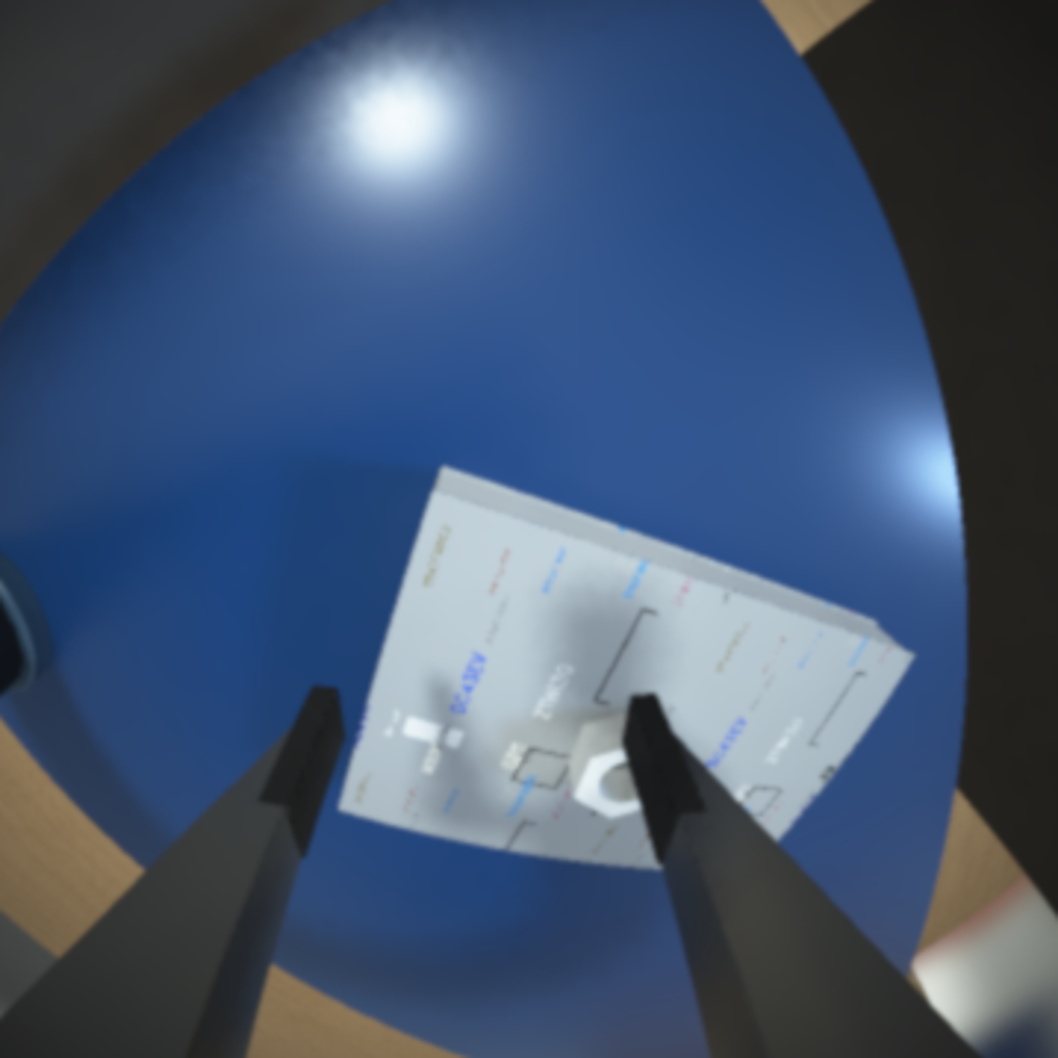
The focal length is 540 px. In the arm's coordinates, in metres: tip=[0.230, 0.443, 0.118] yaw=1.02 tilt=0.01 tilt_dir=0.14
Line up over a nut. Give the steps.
Nut: at (593, 758)
Spot straight below the gripper: (485, 573)
Error right in the image ≈ 0.042 m
Error up in the image ≈ -0.066 m
Image right, in the arm's axes = (cos(yaw), sin(yaw)) = (cos(1.02), sin(1.02)) = (0.523, 0.852)
Image up, in the arm's axes = (-sin(yaw), cos(yaw)) = (-0.852, 0.523)
Move = error right × image right + error up × image up = 0.042 × (0.523, 0.852) + (-0.066) × (-0.852, 0.523) = (0.078, 0.001) m
Target = tip + move = (0.230, 0.443) + (0.078, 0.001) = (0.308, 0.444) m
Distance to move = √(0.078² + 0.001²) = 0.078 m
Lined up to begin with (within 0.02 m)? 0.078 ≥ 0.02, so no
